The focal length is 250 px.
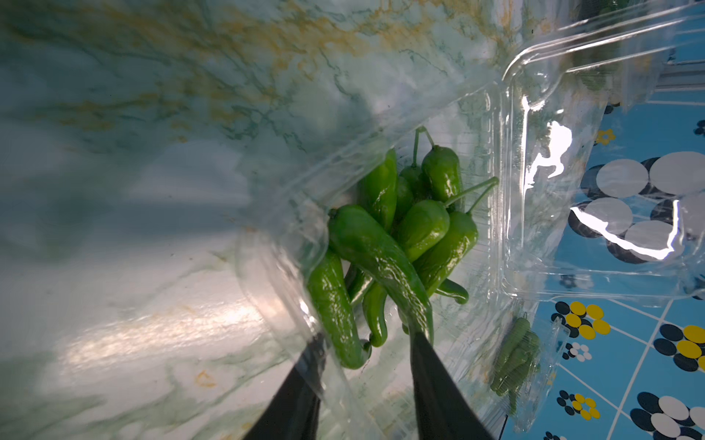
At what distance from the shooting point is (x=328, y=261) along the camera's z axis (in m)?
0.120

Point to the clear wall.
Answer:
[290,290]

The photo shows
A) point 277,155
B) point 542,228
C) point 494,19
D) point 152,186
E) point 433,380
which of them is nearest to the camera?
point 433,380

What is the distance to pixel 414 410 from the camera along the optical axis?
0.280 metres

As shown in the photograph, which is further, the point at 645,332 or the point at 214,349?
the point at 645,332

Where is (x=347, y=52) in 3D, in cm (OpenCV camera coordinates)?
(-0.8, -7.3, 12.4)

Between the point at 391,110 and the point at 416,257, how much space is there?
3.27 inches

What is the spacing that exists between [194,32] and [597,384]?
0.841 metres

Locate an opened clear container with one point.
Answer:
(595,171)

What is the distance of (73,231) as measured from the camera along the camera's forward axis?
81 millimetres

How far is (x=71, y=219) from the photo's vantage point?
0.080m

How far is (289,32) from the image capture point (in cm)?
10.6

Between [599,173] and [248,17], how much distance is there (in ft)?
2.404

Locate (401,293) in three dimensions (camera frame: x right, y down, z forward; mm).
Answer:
(19, 40, 121)

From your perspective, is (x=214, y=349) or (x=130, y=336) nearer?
(x=130, y=336)

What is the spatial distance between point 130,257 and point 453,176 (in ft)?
0.498

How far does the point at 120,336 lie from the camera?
3.79 inches

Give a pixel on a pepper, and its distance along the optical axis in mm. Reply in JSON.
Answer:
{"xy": [376, 258], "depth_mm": 116}

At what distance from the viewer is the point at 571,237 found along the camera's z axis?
58.0 cm

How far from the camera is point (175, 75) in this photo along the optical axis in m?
0.087
